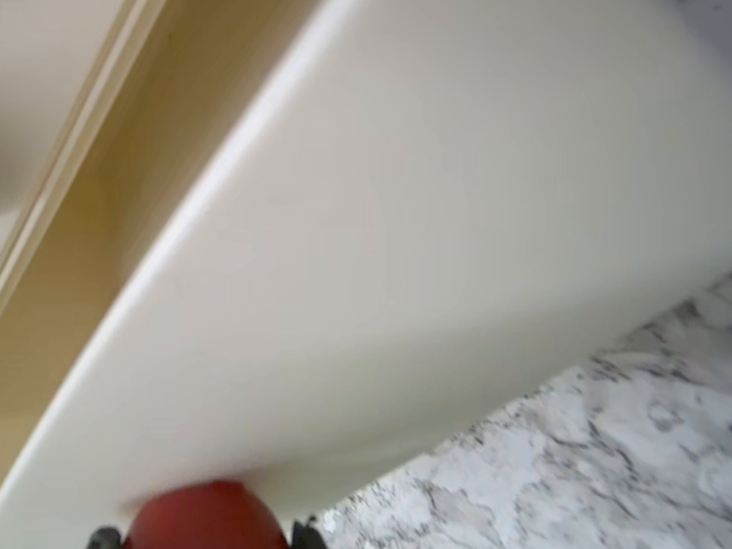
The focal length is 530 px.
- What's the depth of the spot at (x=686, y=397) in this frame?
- 16.7 centimetres.
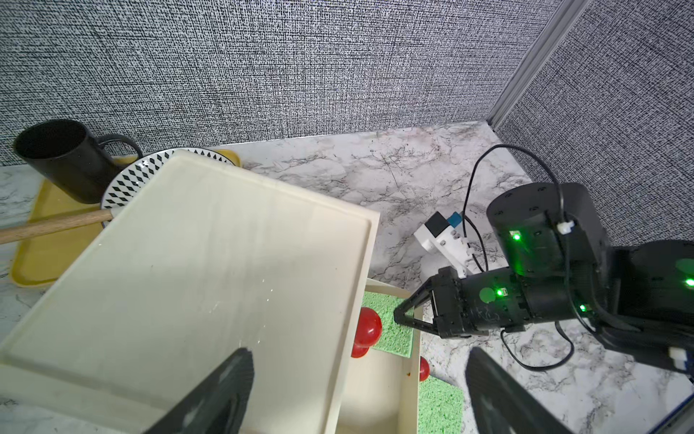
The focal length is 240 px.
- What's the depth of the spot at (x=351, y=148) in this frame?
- 57.4 centimetres.
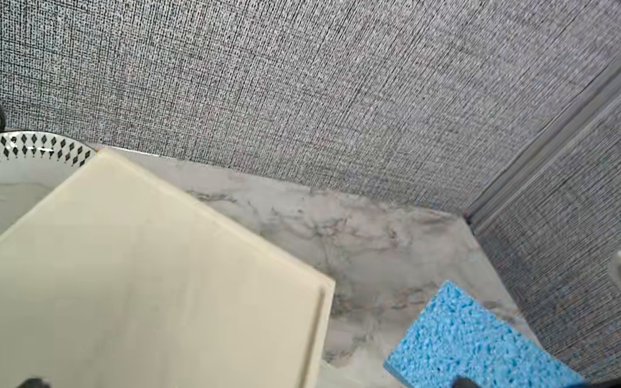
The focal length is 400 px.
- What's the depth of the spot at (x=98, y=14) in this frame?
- 47.2 centimetres.
